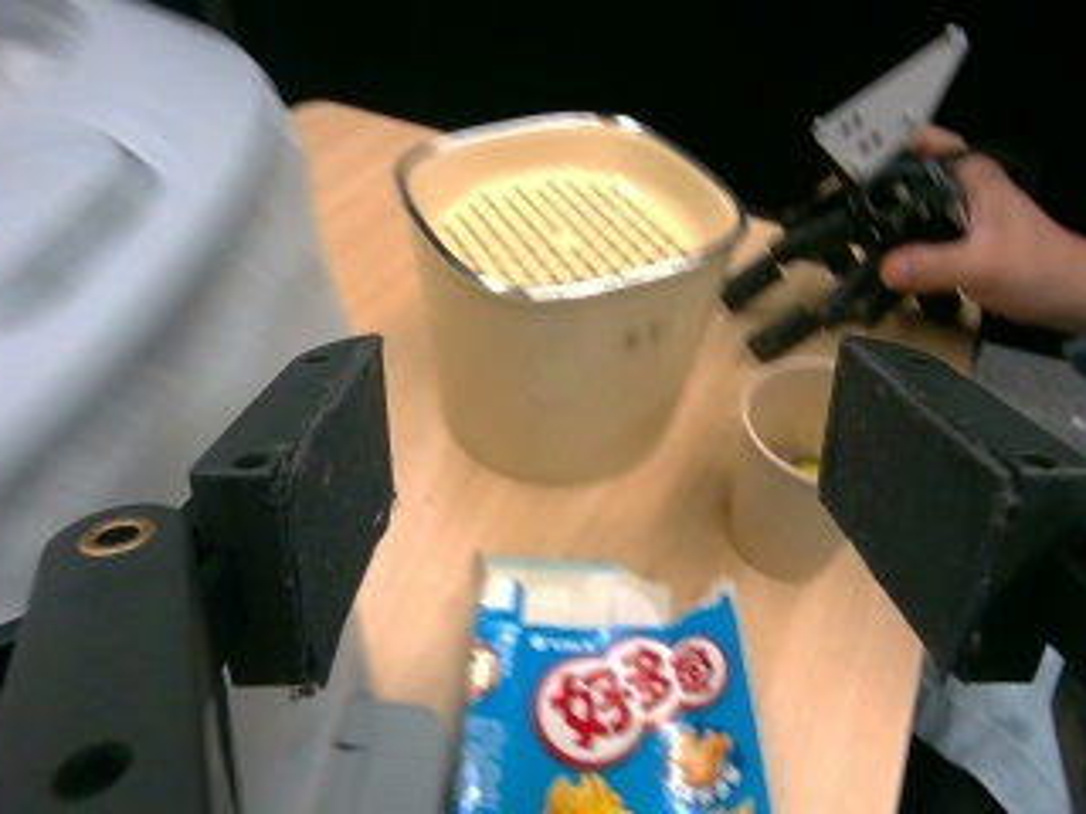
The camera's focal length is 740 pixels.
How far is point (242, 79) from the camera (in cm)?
12.4
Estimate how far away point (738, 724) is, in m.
0.262
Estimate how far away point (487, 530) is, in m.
0.358
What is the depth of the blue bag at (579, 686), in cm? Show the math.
Real size ≈ 10.3 cm
Edge pixels: (473, 686), (748, 686)
Size in the image = 748 - 473 = 275 px
Depth = focal length · real size / size in the image = 740 · 10.3 / 275 = 27.7 cm
